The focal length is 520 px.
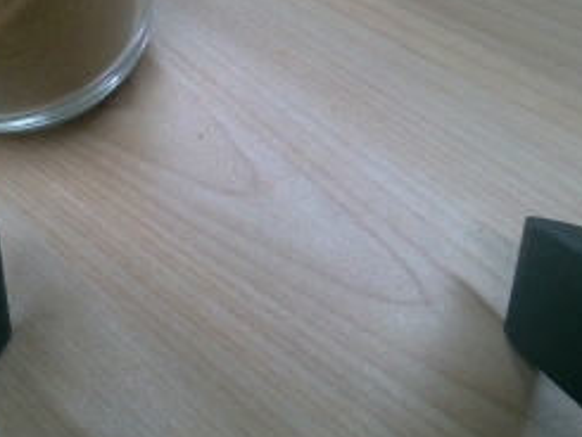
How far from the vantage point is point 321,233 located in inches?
4.94

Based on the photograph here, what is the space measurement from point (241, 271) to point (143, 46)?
64mm

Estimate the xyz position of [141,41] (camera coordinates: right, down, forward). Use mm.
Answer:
(-39, -46, 128)

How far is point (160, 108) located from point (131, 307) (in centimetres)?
5.5

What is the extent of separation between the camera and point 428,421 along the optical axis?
0.367 feet

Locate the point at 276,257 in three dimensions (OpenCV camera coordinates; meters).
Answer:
(-0.004, 0.009, 0.122)

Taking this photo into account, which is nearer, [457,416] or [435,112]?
[457,416]

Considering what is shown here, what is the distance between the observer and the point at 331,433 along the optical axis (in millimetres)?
108

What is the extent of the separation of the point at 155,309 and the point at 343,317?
1.63 inches

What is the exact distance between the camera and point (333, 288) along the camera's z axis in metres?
0.120

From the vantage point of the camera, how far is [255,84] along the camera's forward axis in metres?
0.141

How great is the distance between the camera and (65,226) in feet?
0.385

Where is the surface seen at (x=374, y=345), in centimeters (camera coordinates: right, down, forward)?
(1.7, 2.7, 11.6)

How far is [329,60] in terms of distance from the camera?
0.148m

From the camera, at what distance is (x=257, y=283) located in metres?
0.118

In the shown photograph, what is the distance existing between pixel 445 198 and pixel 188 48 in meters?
0.080

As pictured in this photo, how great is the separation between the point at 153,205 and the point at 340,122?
5.4 centimetres

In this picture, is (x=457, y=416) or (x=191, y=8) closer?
(x=457, y=416)

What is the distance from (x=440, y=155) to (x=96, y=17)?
91mm

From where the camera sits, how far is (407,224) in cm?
12.9
